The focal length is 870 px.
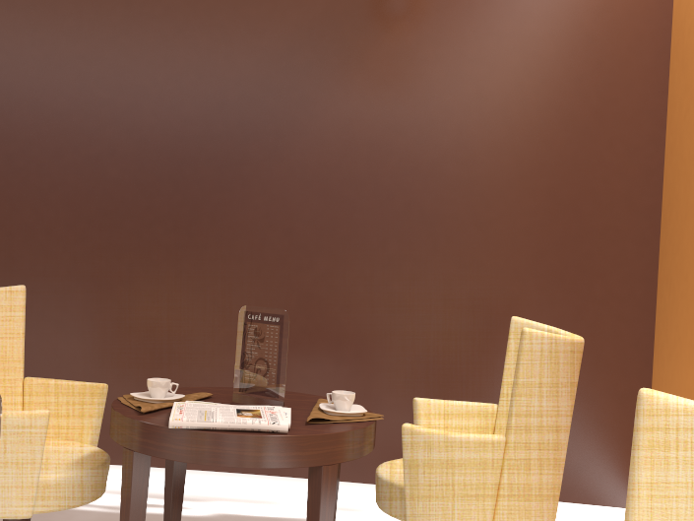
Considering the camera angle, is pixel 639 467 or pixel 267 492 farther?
pixel 267 492

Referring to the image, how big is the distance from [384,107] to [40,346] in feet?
6.82

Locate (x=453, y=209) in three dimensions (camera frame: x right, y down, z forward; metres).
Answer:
(0.52, -0.25, 4.31)

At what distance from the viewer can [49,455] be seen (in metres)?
2.95

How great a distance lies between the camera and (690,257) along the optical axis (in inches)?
145

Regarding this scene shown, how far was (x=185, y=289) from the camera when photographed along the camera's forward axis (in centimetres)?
435

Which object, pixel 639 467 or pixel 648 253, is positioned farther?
pixel 648 253

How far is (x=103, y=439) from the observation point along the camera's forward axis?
4337 mm

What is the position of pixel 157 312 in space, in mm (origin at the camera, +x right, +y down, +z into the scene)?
(-946, 261, 4348)

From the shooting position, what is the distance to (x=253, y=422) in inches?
98.6

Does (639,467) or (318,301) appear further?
(318,301)

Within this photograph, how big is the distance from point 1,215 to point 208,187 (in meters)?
1.03

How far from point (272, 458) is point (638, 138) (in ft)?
8.65

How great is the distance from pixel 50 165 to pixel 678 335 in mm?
3051

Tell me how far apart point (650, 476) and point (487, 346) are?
295 cm

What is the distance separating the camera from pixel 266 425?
98.7 inches

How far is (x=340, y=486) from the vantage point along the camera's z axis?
4438 mm

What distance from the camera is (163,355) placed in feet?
14.3

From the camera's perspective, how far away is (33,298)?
431cm

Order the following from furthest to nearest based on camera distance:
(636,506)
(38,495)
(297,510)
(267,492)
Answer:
(267,492), (297,510), (38,495), (636,506)

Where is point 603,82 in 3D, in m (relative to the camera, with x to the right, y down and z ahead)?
(1.24, -0.86, 4.25)

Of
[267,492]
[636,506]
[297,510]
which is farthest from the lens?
[267,492]

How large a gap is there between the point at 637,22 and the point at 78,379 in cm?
325
